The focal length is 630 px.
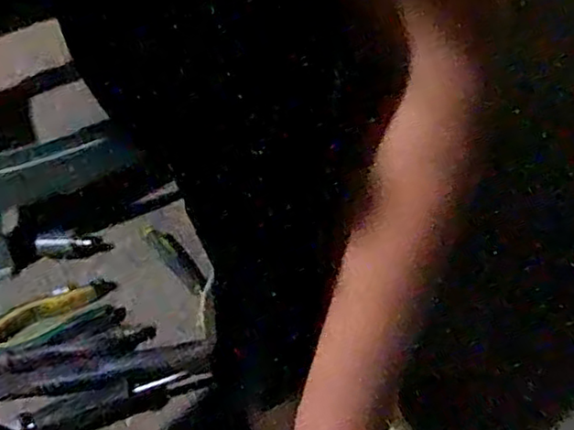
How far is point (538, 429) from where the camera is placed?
45.9 centimetres

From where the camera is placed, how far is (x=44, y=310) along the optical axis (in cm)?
59.1

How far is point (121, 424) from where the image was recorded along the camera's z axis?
1.724 ft

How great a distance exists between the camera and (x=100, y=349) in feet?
1.859

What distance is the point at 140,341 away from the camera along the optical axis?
22.42 inches

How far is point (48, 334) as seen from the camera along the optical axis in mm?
576

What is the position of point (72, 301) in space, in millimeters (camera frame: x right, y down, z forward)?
(-195, 79, 595)

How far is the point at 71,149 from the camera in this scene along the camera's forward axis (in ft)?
1.950

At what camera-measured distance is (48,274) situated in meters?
0.625

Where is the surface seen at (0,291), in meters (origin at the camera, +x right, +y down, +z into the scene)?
(-0.266, 0.071, 0.611)

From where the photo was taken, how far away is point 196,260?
2.083 feet
